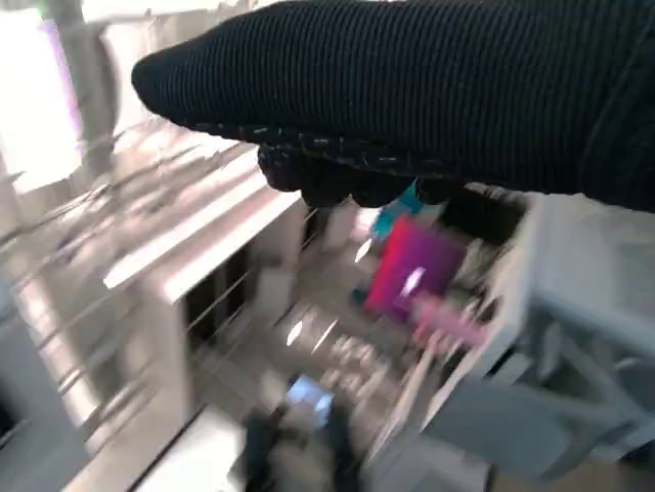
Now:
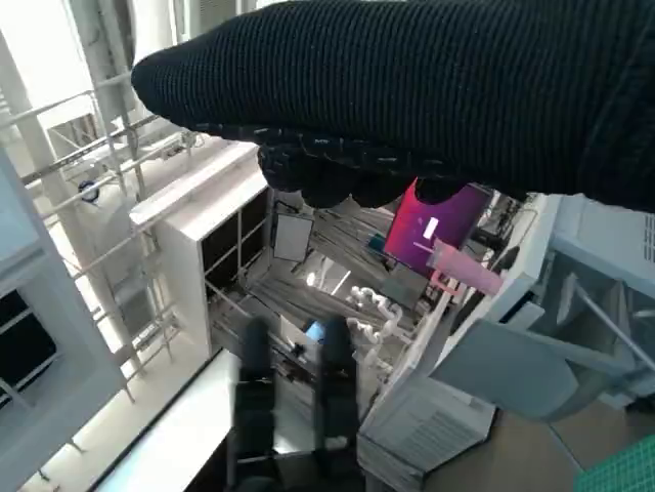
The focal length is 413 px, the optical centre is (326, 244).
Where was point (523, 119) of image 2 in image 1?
on the gripper
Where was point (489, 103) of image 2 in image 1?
on the gripper
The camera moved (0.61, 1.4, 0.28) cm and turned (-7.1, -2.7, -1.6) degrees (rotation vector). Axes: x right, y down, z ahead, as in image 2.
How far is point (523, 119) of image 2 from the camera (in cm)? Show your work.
In image 1: it moves with the camera, so can't triangulate
Depth by eye ~ 6.0 cm
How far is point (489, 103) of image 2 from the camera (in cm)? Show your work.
In image 1: it moves with the camera, so can't triangulate
Depth by eye ~ 6.1 cm
